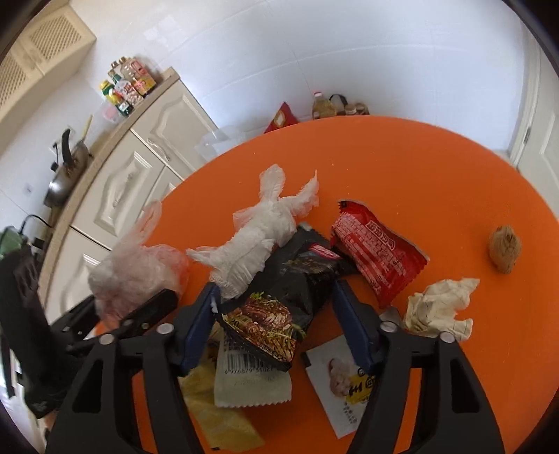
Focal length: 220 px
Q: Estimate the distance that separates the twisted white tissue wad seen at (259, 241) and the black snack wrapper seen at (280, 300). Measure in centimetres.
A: About 3.9 cm
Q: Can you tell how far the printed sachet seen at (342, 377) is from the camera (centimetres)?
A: About 9.6 cm
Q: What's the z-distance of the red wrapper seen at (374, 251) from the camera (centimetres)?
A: About 11.1 cm
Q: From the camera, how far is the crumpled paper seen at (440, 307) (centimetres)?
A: About 7.6 cm
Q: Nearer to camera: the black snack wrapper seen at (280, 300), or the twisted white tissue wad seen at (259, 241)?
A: The black snack wrapper
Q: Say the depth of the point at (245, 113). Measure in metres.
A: About 0.943 m
